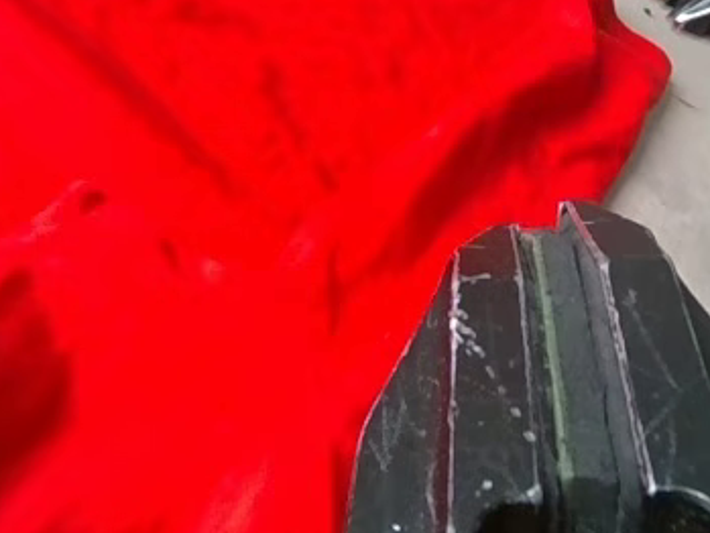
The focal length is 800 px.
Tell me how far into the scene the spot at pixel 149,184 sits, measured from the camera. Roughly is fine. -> 179 mm
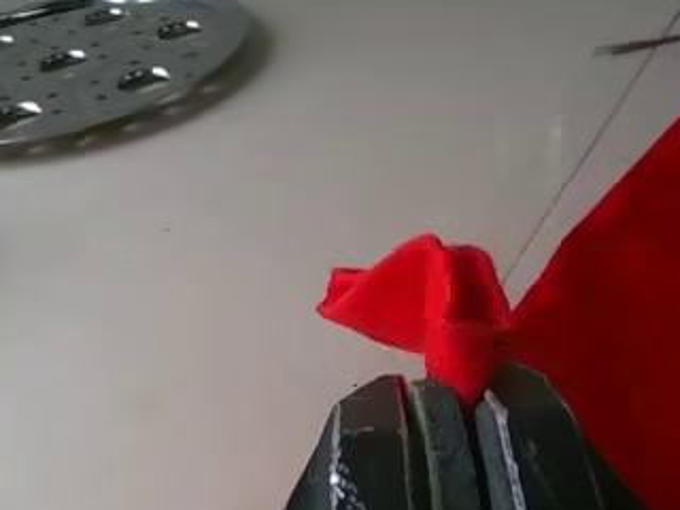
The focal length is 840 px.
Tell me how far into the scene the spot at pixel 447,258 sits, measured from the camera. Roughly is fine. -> 97 mm
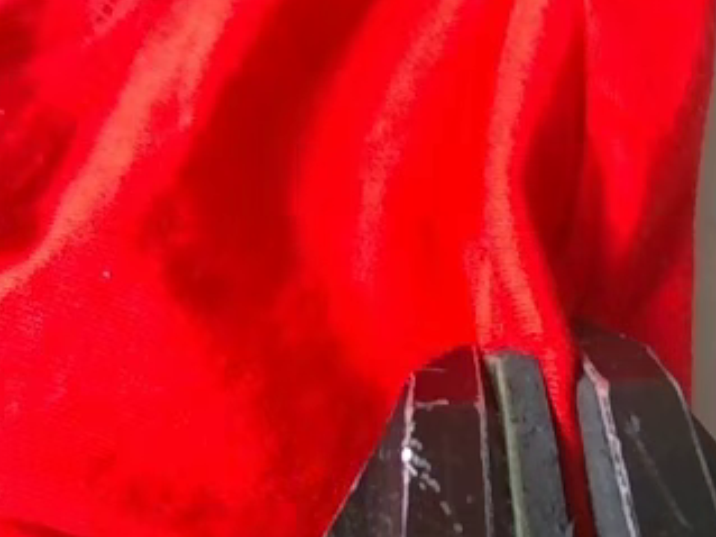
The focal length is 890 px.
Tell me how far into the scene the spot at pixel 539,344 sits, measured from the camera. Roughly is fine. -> 79 mm
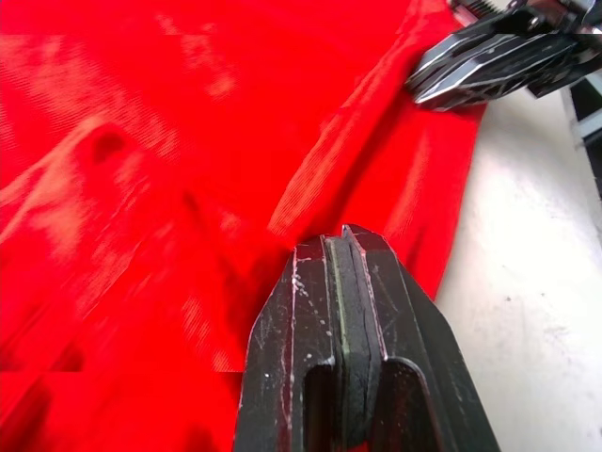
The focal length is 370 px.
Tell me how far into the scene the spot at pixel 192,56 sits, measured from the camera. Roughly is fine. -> 137 mm
